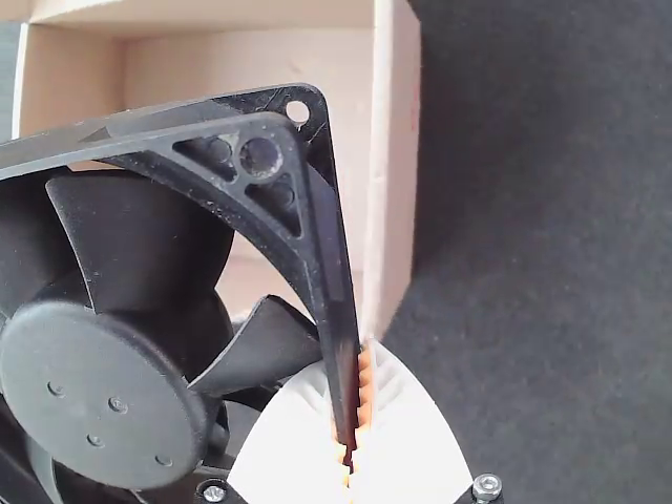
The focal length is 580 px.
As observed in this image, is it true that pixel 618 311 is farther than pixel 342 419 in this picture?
Yes

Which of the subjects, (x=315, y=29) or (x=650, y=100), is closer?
(x=650, y=100)

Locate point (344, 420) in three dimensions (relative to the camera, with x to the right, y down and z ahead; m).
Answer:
(0.000, 0.032, 0.116)

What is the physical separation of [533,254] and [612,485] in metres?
0.147

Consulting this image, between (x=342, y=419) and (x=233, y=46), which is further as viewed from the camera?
(x=233, y=46)

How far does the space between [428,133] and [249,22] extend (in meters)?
0.107

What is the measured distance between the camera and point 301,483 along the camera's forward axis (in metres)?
0.102

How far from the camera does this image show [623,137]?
0.809 feet

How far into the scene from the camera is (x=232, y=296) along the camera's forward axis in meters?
0.305

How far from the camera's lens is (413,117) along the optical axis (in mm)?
248

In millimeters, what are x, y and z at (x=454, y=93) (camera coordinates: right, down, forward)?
(53, -82, 265)

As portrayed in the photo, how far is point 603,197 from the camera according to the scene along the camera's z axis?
255 millimetres

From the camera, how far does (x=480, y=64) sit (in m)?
0.258

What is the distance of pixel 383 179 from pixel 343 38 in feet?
0.386

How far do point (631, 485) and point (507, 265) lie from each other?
0.157 m

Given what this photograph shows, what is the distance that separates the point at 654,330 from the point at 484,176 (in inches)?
4.78

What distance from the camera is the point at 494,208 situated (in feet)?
0.885

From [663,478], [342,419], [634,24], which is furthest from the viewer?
[663,478]

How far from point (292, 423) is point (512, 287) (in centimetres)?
18.5

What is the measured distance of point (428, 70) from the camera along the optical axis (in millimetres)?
265

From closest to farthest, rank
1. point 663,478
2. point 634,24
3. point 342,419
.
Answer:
point 342,419 < point 634,24 < point 663,478

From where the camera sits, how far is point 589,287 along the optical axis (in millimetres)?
264

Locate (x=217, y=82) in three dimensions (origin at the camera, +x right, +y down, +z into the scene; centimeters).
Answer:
(-6.8, -9.8, 29.2)
